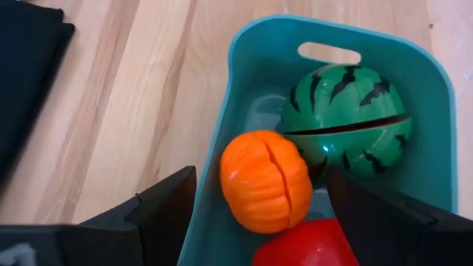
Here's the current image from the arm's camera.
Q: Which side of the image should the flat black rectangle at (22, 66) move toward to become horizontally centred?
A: right
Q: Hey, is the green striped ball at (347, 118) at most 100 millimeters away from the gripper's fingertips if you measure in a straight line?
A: yes
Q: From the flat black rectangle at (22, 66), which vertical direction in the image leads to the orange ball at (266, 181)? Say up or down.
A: down
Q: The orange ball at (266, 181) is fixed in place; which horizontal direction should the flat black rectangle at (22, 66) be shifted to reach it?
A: right
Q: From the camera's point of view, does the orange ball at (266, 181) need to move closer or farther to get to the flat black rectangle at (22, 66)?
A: farther
